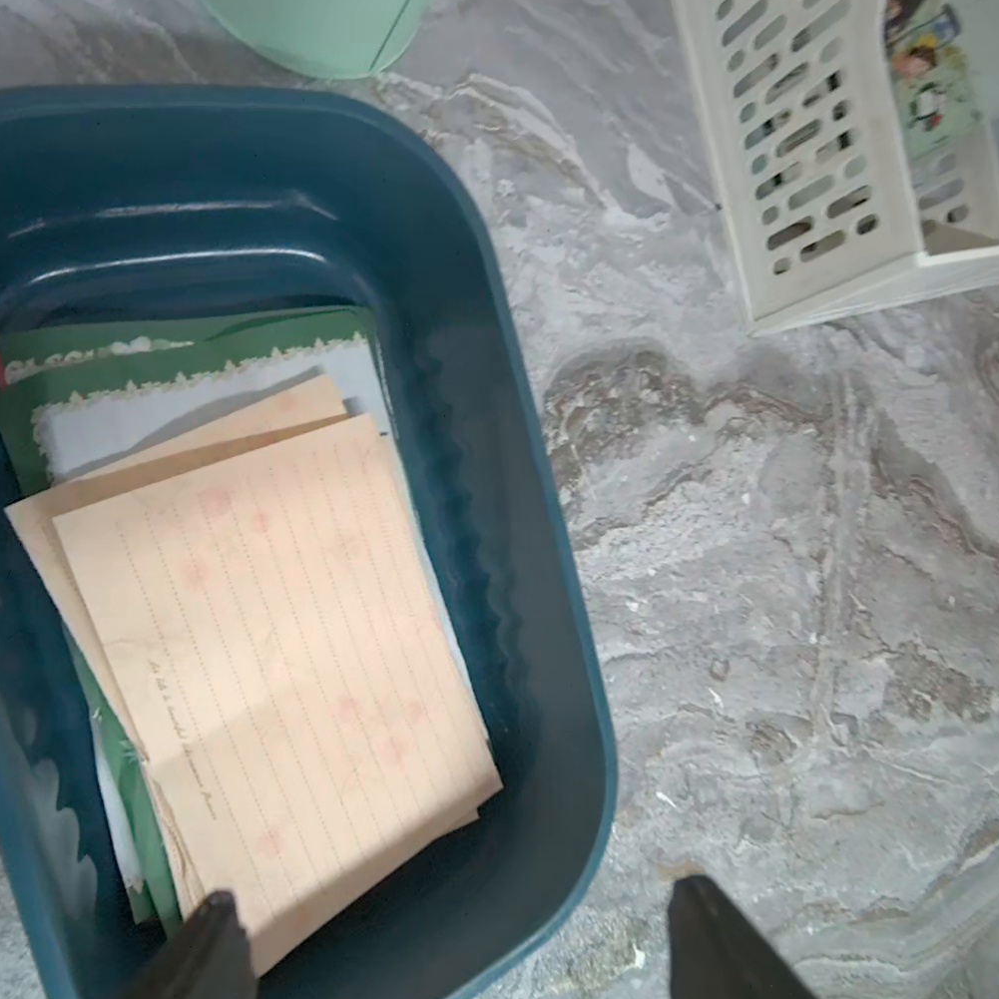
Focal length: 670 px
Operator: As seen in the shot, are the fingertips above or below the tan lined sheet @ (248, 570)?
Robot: Below.
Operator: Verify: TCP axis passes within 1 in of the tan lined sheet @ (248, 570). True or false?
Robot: False.
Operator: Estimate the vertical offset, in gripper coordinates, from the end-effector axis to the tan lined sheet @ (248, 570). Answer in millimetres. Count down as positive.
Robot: 25
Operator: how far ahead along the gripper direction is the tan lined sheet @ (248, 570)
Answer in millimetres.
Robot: 131
